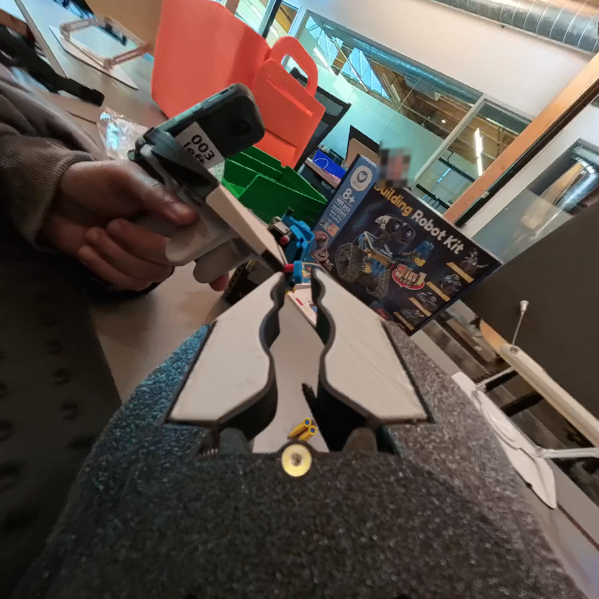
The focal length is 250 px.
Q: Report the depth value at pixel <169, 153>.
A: 6.4 in
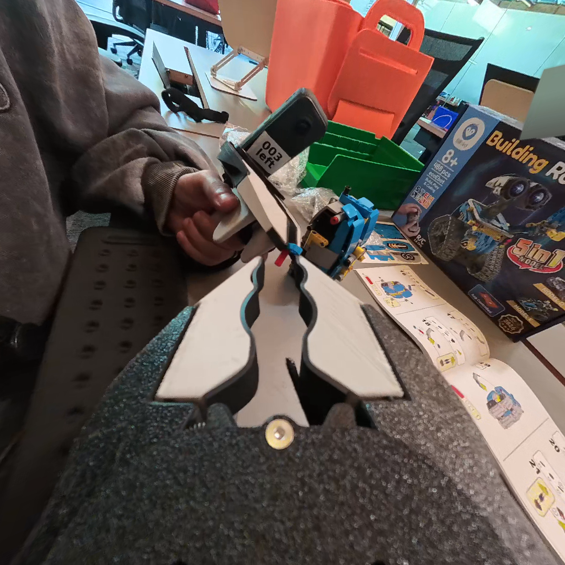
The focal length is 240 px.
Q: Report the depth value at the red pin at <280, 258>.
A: 6.0 in
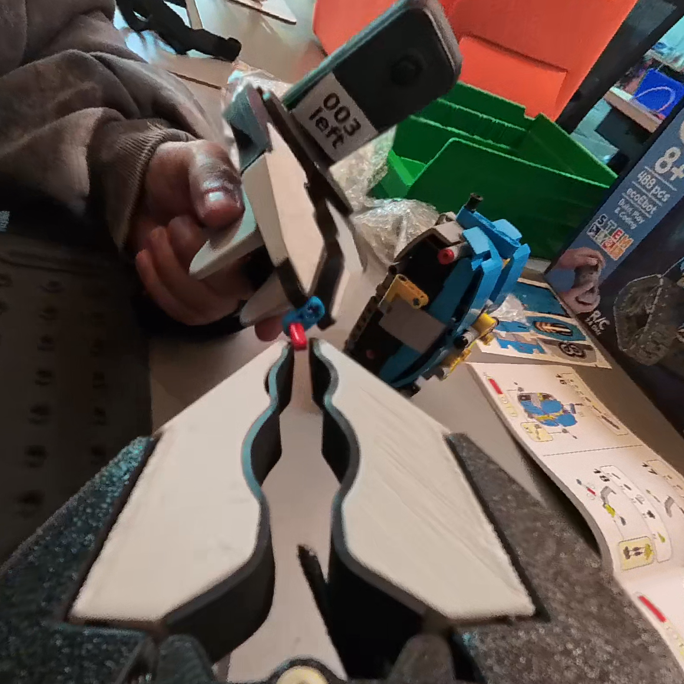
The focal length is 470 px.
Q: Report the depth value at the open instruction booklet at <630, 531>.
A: 11.9 in
